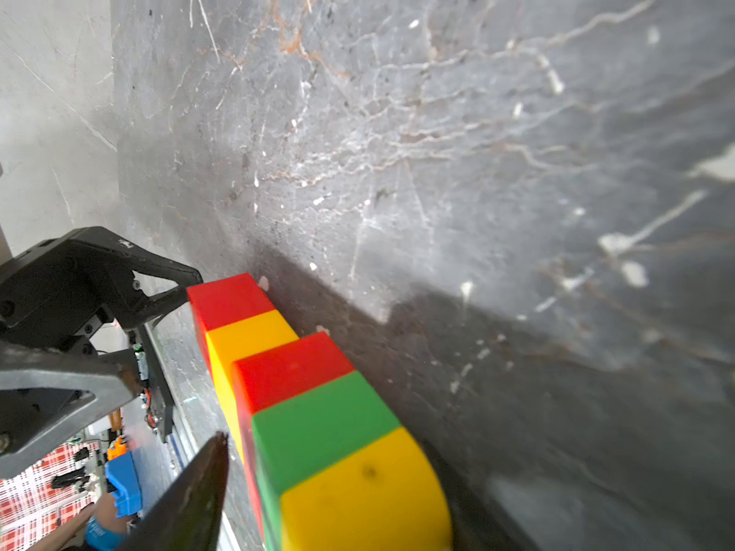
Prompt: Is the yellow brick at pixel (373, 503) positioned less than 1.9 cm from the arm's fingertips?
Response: nope

